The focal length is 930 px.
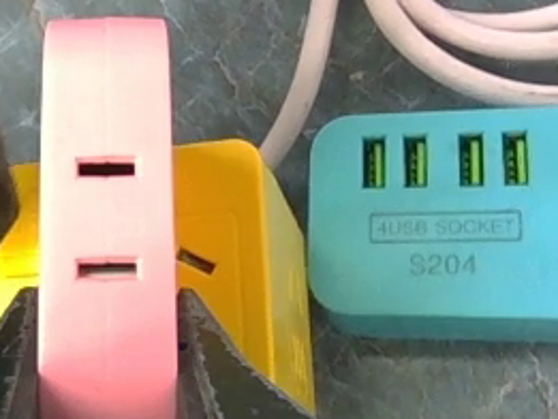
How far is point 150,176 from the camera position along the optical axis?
112mm

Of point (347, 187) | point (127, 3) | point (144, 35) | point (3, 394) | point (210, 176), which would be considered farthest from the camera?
point (127, 3)

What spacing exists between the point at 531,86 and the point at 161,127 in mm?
153

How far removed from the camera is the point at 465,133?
8.83 inches

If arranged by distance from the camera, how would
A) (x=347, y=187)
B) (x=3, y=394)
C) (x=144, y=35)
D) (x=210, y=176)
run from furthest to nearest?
(x=347, y=187) > (x=210, y=176) > (x=144, y=35) > (x=3, y=394)

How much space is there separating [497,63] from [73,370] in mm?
183

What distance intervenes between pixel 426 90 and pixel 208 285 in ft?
0.382

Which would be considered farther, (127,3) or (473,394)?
(127,3)

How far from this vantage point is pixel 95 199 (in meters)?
0.110

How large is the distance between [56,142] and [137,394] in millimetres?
32

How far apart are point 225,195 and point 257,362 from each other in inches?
1.25

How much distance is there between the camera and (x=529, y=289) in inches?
8.33

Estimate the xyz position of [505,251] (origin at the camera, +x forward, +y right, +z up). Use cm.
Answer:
(21.5, 4.8, -0.9)

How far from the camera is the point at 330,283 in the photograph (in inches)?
8.63

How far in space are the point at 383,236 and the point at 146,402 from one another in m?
0.122

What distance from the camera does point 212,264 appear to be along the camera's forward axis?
0.557 ft

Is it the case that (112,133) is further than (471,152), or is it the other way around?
(471,152)

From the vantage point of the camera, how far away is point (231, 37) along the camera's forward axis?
10.83 inches

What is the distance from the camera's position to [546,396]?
0.234m

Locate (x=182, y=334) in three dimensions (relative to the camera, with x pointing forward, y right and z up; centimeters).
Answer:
(12.0, -1.3, -1.6)

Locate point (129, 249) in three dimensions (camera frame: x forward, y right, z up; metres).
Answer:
(0.109, -0.018, -0.005)

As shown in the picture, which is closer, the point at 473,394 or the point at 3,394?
the point at 3,394

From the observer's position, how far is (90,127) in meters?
0.113
